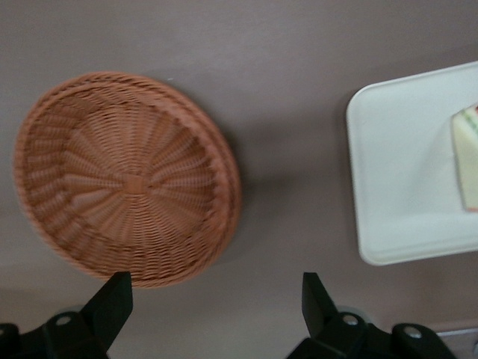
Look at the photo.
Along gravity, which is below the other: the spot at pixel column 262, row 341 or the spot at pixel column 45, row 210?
spot at pixel column 262, row 341
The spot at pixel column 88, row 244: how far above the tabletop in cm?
2.7
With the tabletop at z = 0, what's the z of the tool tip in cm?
25.4
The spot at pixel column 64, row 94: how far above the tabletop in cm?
5.5
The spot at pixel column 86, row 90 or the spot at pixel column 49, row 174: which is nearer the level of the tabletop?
spot at pixel column 49, row 174
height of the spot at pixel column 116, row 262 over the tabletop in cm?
3.3
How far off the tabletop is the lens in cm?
39.0
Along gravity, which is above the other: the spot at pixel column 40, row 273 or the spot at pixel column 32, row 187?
spot at pixel column 32, row 187
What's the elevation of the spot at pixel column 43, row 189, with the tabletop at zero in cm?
3.3
